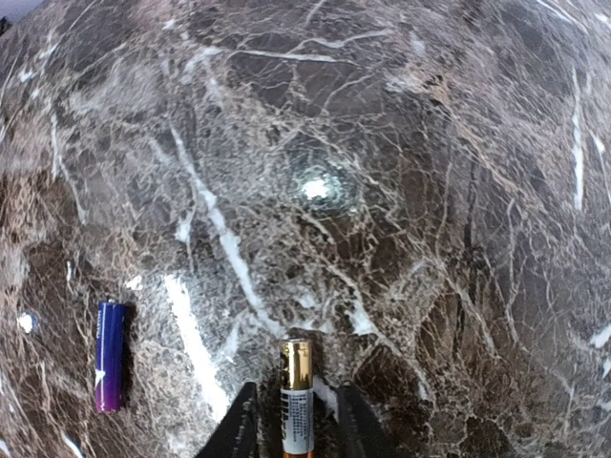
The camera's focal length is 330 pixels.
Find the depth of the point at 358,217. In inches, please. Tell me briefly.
Looks like 4.3 inches.
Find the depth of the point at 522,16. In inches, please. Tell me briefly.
Looks like 5.0 inches.
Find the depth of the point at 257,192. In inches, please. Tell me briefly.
Looks like 4.6 inches.
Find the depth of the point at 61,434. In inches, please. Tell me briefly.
Looks like 4.0 inches.
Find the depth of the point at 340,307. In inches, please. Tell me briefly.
Looks like 4.1 inches.
